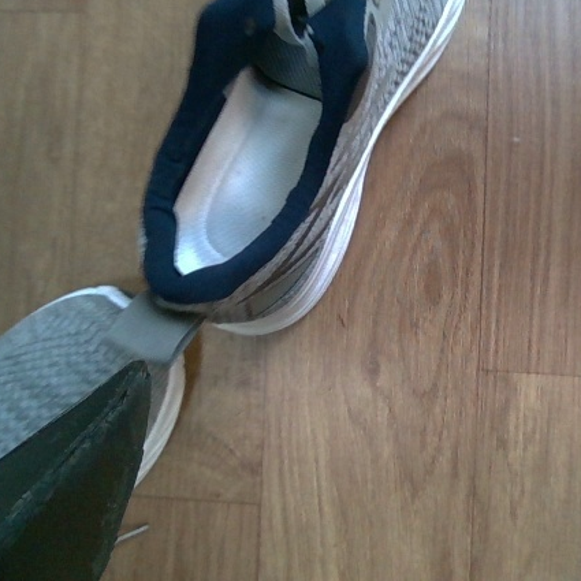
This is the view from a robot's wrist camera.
gripper pushed 0.1m where it points... still short of the sneaker near (x=260, y=249)?
(1) Yes
(2) No
Answer: 2
distance left right from fingers to the sneaker near (x=260, y=249)?
(1) 0.03m to the left
(2) 0.03m to the right
Answer: 1
